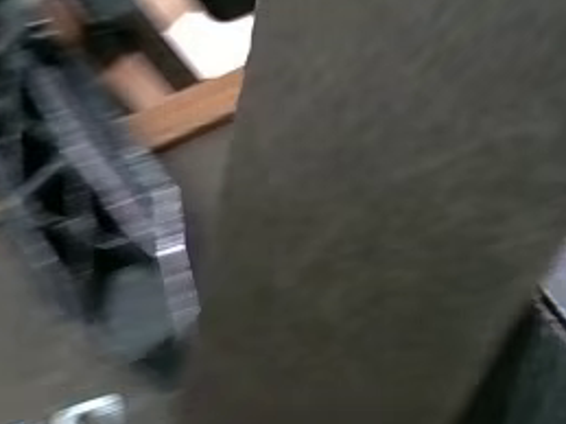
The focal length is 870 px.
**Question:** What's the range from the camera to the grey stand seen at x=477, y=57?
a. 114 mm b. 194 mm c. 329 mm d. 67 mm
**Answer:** d

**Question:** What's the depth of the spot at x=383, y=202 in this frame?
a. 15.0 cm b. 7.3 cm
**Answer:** b

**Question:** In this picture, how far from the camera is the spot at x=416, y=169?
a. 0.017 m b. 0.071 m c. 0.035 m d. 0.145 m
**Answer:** b

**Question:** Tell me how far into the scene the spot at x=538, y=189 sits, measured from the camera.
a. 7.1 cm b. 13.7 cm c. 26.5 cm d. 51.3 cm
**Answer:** a

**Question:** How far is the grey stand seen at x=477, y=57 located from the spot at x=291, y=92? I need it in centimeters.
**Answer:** 1.4 cm

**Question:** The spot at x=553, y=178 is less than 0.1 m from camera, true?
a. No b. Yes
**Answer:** b

